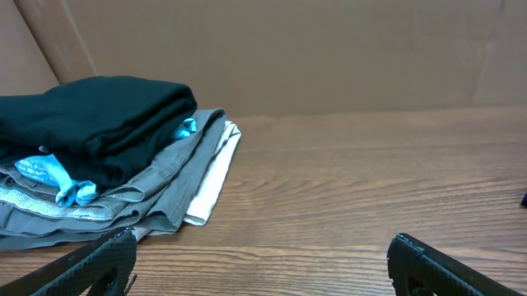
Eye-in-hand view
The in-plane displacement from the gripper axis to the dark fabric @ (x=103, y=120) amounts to 193 mm to the left and 37 mm down.
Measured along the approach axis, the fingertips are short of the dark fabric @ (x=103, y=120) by 229 mm.
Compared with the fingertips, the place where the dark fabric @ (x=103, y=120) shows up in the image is higher.
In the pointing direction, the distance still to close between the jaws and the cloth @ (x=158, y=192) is 188 mm.
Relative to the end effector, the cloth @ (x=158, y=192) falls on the left.
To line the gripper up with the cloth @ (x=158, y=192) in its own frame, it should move 124 mm to the left and 112 mm down.
